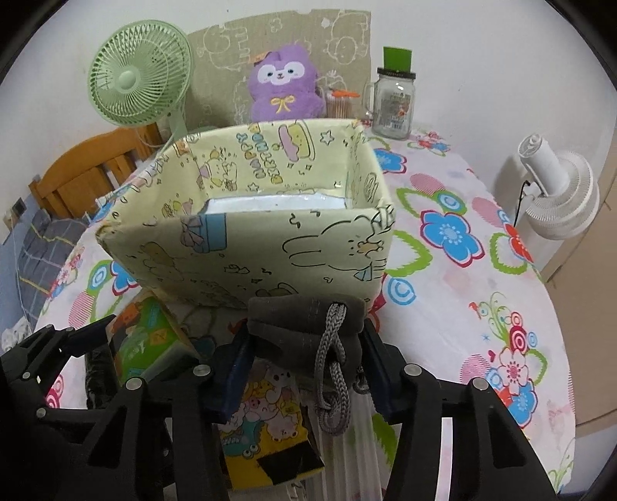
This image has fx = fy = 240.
Prompt: Measure how much further back the spot at (x=399, y=311) is relative to the spot at (x=111, y=246). Round it. Answer in a sentence.
Response: The spot at (x=399, y=311) is more remote from the camera than the spot at (x=111, y=246) by 0.06 metres.

Prompt: What's the length of the vector from the spot at (x=399, y=311) to the spot at (x=346, y=86)? Round it. Answer in a sentence.
Response: Going straight from the spot at (x=399, y=311) to the spot at (x=346, y=86) covers 0.50 metres.

Prompt: How far away from the viewer does the spot at (x=322, y=199) sit? Round it. Answer in a sentence.
Response: Seen from the camera, the spot at (x=322, y=199) lies at a depth of 0.26 metres.

Prompt: how far behind the spot at (x=297, y=331), depth-wise, is the spot at (x=346, y=86)? Round it. Answer in a sentence.
Response: The depth of the spot at (x=346, y=86) minus the depth of the spot at (x=297, y=331) comes out to 0.33 metres.

Prompt: What's the z-distance of the spot at (x=391, y=225) from the camera? Round it. Answer in a sentence.
Response: From where the picture was taken, the spot at (x=391, y=225) is about 0.11 metres away.

Prompt: Calculate the distance from the spot at (x=232, y=74) to the spot at (x=391, y=225). Round it. Answer in a sentence.
Response: The segment joining the spot at (x=232, y=74) and the spot at (x=391, y=225) has a length of 0.55 metres.

Prompt: Quick one: depth of the spot at (x=232, y=74)? Round it. Answer in a sentence.
Response: Relative to the camera, the spot at (x=232, y=74) sits at a depth of 0.40 metres.

Prompt: What distance separates the spot at (x=322, y=199) from the spot at (x=111, y=246)? Round it. Answer in a sentence.
Response: The segment joining the spot at (x=322, y=199) and the spot at (x=111, y=246) has a length of 0.21 metres.

